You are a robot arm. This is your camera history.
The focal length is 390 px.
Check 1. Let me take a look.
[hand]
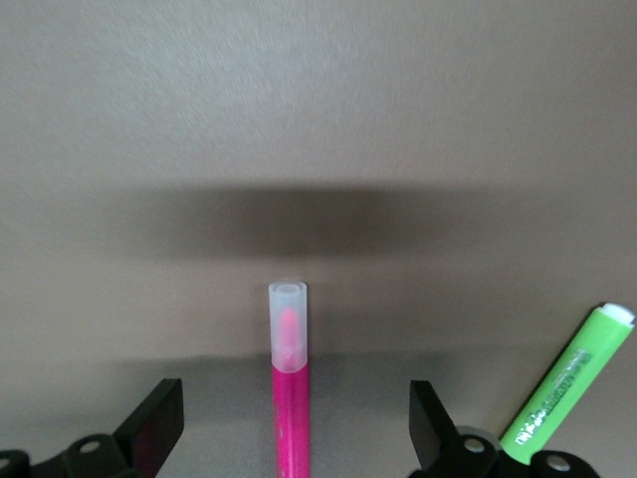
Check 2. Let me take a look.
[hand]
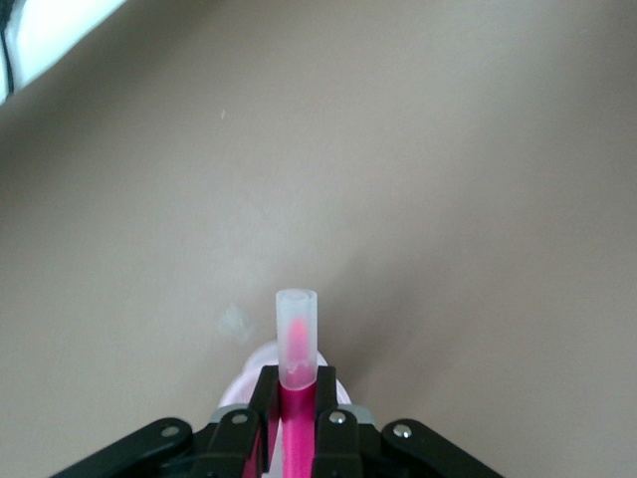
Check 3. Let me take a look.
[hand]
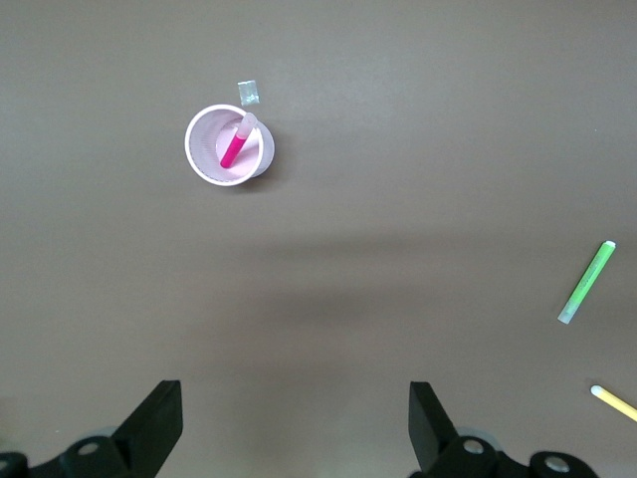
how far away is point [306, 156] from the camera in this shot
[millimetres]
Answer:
523 mm
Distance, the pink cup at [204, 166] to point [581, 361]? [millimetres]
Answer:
617 mm
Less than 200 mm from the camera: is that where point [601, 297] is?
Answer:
no
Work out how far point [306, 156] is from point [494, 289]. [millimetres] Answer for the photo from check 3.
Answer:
334 mm
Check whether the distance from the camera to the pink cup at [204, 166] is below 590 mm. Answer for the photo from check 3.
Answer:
yes
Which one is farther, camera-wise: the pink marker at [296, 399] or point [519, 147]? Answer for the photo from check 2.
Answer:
point [519, 147]
